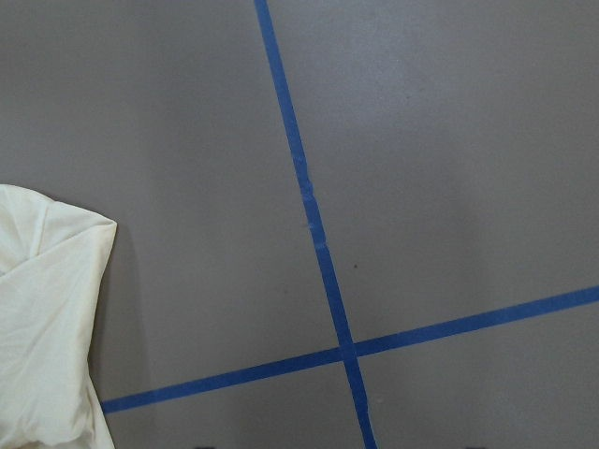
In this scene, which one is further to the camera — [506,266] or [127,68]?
[127,68]

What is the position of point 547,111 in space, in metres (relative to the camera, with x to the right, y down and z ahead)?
(0.172, -0.078, 0.301)

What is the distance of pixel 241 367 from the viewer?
12.64 inches

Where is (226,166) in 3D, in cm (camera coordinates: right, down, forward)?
(-5.9, -4.4, 34.0)

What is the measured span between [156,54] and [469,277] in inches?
11.94

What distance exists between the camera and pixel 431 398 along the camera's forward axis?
0.968 feet

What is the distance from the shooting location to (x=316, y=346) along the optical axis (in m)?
0.31

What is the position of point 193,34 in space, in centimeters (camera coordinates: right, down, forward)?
(-8.9, -15.6, 35.8)

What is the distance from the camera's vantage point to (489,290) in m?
0.30

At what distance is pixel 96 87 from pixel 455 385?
1.205ft

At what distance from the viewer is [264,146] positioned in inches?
13.22

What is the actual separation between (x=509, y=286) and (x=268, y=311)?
17.0cm

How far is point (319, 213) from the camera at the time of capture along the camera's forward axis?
32.2 centimetres

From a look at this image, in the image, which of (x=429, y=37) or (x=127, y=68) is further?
(x=127, y=68)

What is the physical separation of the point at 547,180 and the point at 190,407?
30.4 cm

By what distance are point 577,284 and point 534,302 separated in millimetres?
29

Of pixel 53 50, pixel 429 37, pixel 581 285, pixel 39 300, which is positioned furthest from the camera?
pixel 53 50

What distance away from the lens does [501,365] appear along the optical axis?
0.950 feet

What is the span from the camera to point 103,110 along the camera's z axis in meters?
0.37

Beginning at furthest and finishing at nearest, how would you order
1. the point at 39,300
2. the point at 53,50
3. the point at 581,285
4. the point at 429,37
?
1. the point at 53,50
2. the point at 39,300
3. the point at 429,37
4. the point at 581,285

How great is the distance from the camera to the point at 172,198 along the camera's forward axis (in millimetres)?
346

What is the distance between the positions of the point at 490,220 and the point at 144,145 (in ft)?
0.90

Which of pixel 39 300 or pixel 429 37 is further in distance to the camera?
pixel 39 300
